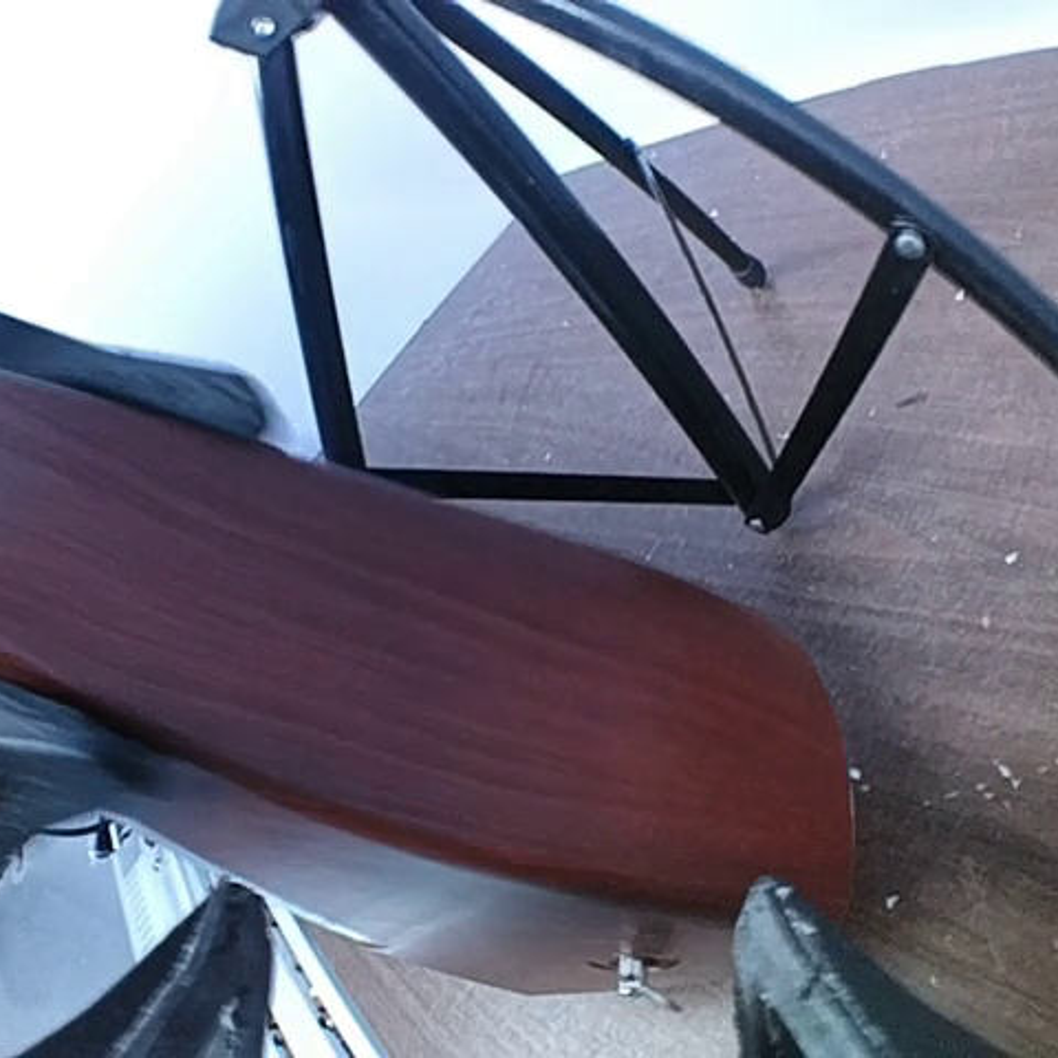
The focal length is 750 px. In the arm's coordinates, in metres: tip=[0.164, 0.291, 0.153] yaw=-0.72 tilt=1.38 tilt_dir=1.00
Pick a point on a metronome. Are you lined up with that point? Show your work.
Metronome: at (347, 640)
Going straight down, the gripper lands at: (829, 1033)
Error right in the image ≈ -0.002 m
Error up in the image ≈ 0.034 m
Image right, in the arm's axes = (cos(yaw), sin(yaw)) = (cos(-0.72), sin(-0.72)) = (0.752, -0.659)
Image up, in the arm's axes = (-sin(yaw), cos(yaw)) = (0.659, 0.752)
Move = error right × image right + error up × image up = -0.002 × (0.752, -0.659) + 0.034 × (0.659, 0.752) = (0.021, 0.027) m
Goal = tip + move = (0.164, 0.291) + (0.021, 0.027) = (0.185, 0.318) m
Distance to move = √(0.021² + 0.027²) = 0.034 m
Lined up (within 0.02 m)? 0.034 ≥ 0.02, so no
